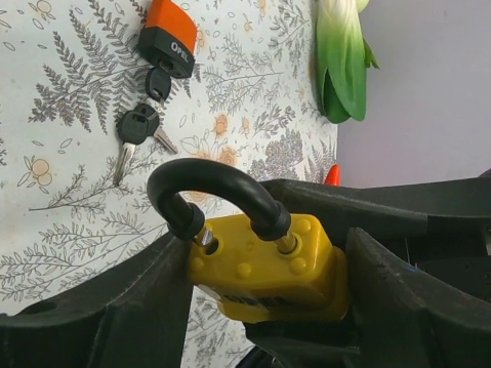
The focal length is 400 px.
Query: To get the black shackle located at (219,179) sharp after focusing on the padlock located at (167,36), would the focus have to move closer in?
Result: yes
Query: In a right-to-left scan of the image, is the padlock met before or after the midpoint?
Result: after
Query: Moving straight at a fixed speed, which of the black shackle or the key located at (158,80) would take the camera fewer seconds to touch?
Result: the black shackle
